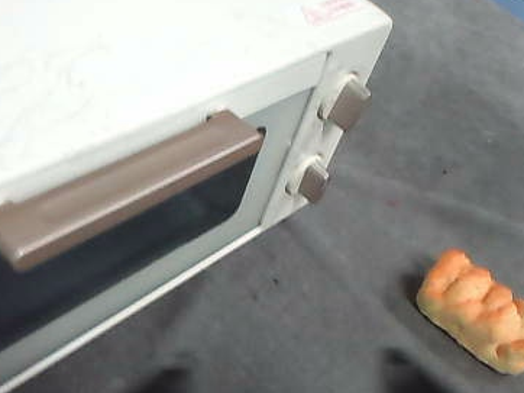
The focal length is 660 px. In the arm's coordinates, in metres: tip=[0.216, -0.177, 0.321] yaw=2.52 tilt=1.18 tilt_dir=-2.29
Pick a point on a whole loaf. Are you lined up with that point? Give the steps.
Whole loaf: at (484, 312)
Where the gripper would land if it went straight down: below the image
Gap right in the image ≈ 0.206 m
Gap up in the image ≈ 0.240 m
Image right, in the arm's axes = (cos(yaw), sin(yaw)) = (cos(2.52), sin(2.52)) = (-0.813, 0.582)
Image up, in the arm's axes = (-sin(yaw), cos(yaw)) = (-0.582, -0.813)
Move = gap right * image right + gap up * image up = 0.206 * (-0.813, 0.582) + 0.240 * (-0.582, -0.813) = (-0.307, -0.075) m
New position = tip + move = (0.216, -0.177) + (-0.307, -0.075) = (-0.091, -0.252) m
Length of the move = sqrt((-0.307)^2 + (-0.075)^2) = 0.316 m
Lined up (within 0.02 m)? 0.316 >= 0.02, so no
